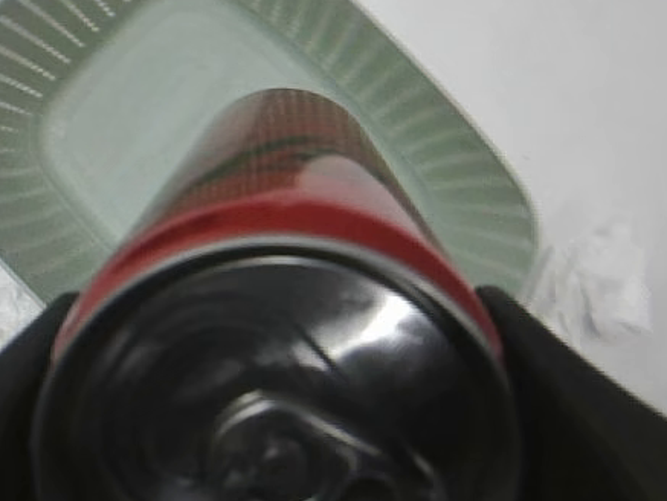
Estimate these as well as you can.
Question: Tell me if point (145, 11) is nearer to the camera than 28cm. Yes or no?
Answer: no

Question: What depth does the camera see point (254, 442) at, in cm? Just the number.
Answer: 8.3

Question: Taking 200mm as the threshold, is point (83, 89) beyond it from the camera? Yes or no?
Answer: yes

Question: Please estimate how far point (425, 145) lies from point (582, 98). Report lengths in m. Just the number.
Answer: 0.078

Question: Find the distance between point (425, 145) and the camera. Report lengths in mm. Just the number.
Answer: 357

